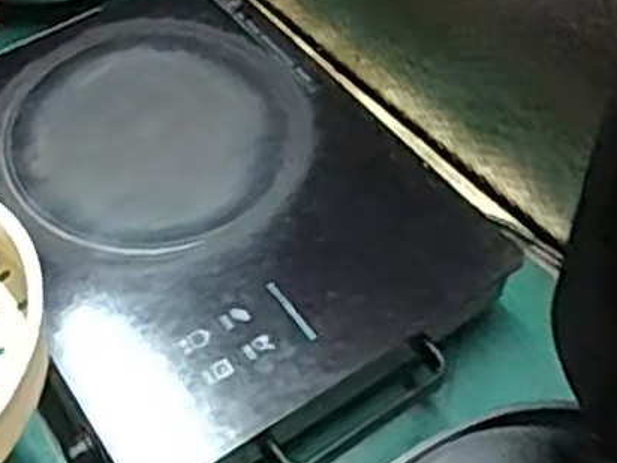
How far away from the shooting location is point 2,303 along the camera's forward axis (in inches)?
21.89

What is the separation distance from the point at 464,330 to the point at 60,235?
29.9 centimetres

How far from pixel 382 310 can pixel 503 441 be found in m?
0.18

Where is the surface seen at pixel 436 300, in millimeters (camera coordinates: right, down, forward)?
(81, 43, 665)

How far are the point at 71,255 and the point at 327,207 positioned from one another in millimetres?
187

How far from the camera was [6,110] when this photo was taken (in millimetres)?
746

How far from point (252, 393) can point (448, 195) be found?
0.657ft

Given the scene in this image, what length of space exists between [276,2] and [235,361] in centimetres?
46.8

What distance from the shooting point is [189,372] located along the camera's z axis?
62.4 cm

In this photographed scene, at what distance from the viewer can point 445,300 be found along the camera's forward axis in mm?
666

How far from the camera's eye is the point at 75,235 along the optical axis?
679 millimetres

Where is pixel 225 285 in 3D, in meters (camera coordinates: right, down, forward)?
(-0.058, 0.036, 0.661)

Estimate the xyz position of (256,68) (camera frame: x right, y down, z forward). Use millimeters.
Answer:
(-44, -136, 792)

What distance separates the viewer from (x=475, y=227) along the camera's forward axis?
0.69m

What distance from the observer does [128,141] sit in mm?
741

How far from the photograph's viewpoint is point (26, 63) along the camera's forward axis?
0.79 m

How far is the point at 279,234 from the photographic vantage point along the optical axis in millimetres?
691
